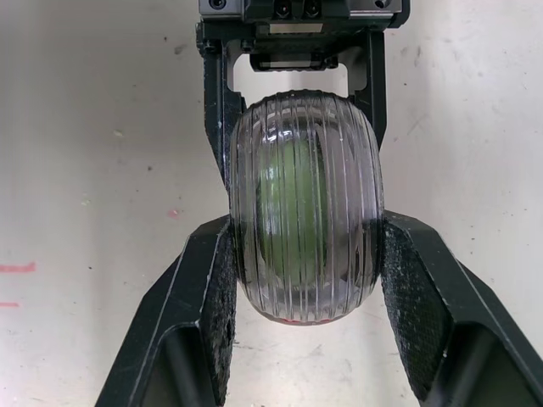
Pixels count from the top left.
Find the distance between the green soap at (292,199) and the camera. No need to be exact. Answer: 9 centimetres
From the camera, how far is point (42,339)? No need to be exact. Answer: 18 centimetres
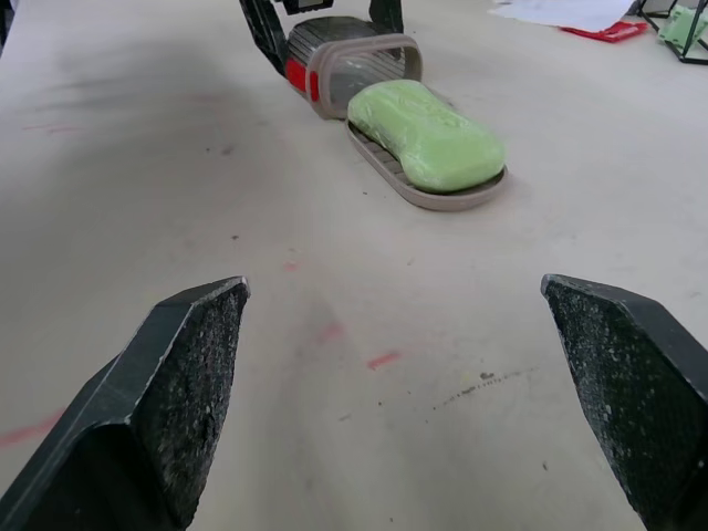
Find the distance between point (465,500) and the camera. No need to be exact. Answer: 10 centimetres
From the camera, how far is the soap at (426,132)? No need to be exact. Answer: 20 centimetres
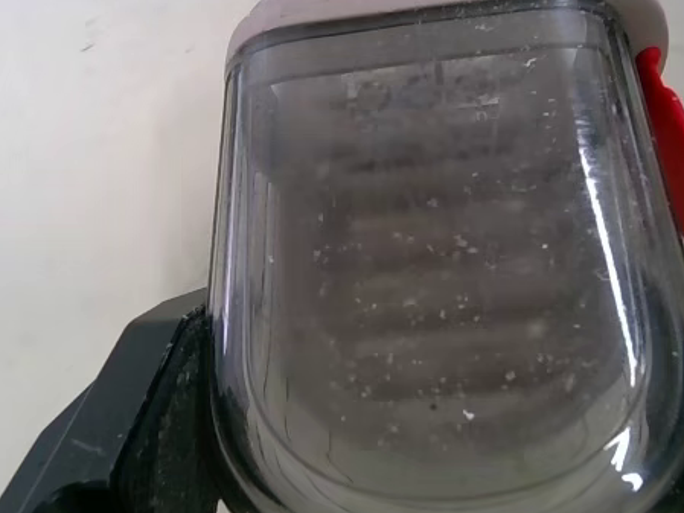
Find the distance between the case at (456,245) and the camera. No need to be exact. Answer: 8 centimetres
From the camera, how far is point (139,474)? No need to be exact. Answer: 6 centimetres
